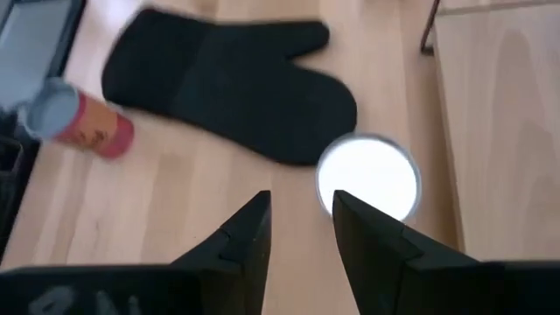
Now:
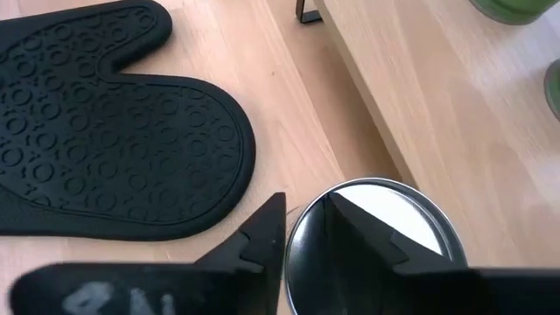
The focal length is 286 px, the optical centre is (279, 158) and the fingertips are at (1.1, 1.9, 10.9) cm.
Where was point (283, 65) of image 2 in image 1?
[395, 80]
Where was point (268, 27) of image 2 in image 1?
[394, 51]
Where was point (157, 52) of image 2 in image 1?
[314, 52]
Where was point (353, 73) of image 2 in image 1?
[439, 96]
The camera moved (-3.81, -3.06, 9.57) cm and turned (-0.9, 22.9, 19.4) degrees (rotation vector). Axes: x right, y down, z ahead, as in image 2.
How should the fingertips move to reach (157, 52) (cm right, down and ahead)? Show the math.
In image 1: (314, 52)
Lens distortion: small
With the camera's turn undone = (314, 52) rotated by (0.9, -22.9, -19.4) degrees = (158, 55)
Shift in y = 55 - 52 = 3 px, too small to triangulate
Estimated depth ≈ 21.4 cm
Right of the camera = (x - centre x) × depth / focal length = (157 - 279) × 21.4 / 286 = -9.1 cm
Down from the camera = (y - centre y) × depth / focal length = (52 - 158) × 21.4 / 286 = -7.9 cm
From the fingertips = (right, down, depth) - fingertips = (-9.1, -7.9, 21.4) - (1.1, 1.9, 10.9) = (-10.2, -9.8, 10.5) cm
Would the fingertips close on that exact spot? no
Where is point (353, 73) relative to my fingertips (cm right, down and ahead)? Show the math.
In image 1: (439, 96)
Lens distortion: small
With the camera's turn undone = (439, 96) rotated by (0.9, -22.9, -19.4) degrees = (287, 72)
Shift in x = 287 - 353 = -66 px
Pixels from centre = 287 - 279 = 8 px
Depth = (focal length × move right - pixels from centre × move ahead) / shift = (286 × (-3.81) - 8 × 9.57) / (-66) = (-1089.66 - 76.56) / (-66) = -1166.22 / (-66) = 17.7 cm
Right of the camera = (x - centre x) × depth / focal length = (353 - 279) × 17.7 / 286 = 4.6 cm
Down from the camera = (y - centre y) × depth / focal length = (73 - 158) × 17.7 / 286 = -5.3 cm
From the fingertips = (right, down, depth) - fingertips = (4.6, -5.3, 17.7) - (1.1, 1.9, 10.9) = (3.5, -7.2, 6.8) cm
Would the fingertips close on that exact spot? no
